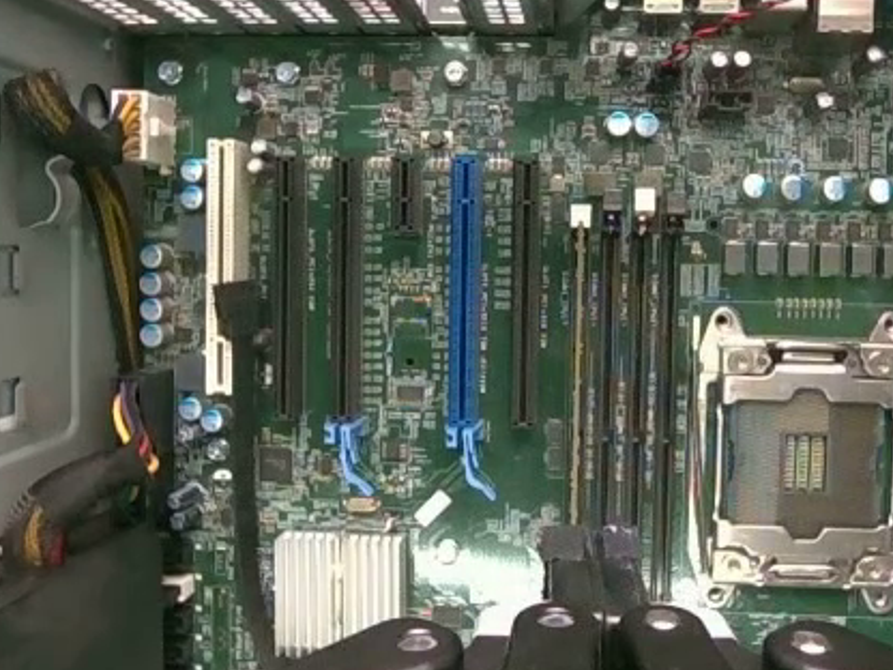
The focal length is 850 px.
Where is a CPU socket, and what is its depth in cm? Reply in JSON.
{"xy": [803, 424], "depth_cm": 28.4}
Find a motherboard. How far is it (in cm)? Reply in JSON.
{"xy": [589, 282], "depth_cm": 28.7}
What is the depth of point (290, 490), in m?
0.30
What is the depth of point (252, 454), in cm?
29.4
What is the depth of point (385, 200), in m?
0.29
